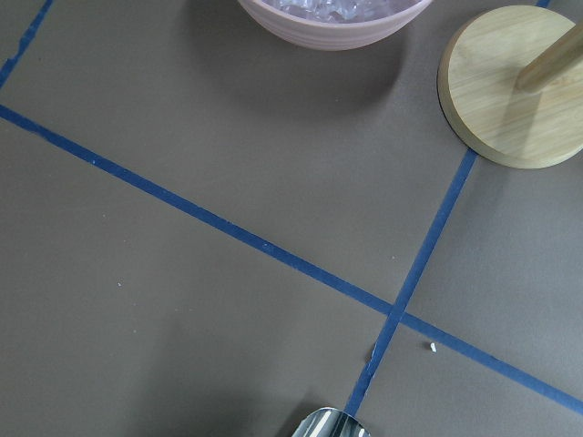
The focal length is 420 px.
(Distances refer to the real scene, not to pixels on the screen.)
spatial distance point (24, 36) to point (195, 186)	20.8 centimetres.
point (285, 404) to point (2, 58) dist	38.7 centimetres.
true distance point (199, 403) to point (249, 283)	10.2 centimetres.
